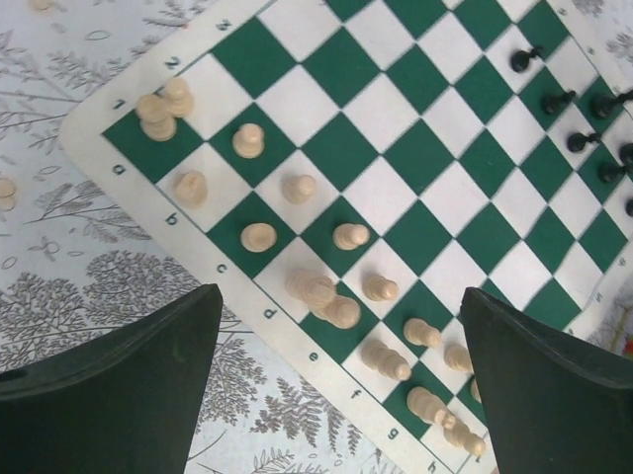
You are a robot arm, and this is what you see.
To get my fingers lined up with the small black pawn at <579, 140>, which way and how far do I move sideways?
a. right by 171 mm
b. left by 171 mm
-> a. right by 171 mm
Tell me the gap between the fingertips and the green-and-white checked chessboard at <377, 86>.
a. 169 mm
b. 238 mm
-> a. 169 mm
Tell me the along-axis distance from the gripper's tips to the small black pawn at <579, 140>.
a. 66 mm
b. 176 mm
c. 108 mm
-> b. 176 mm
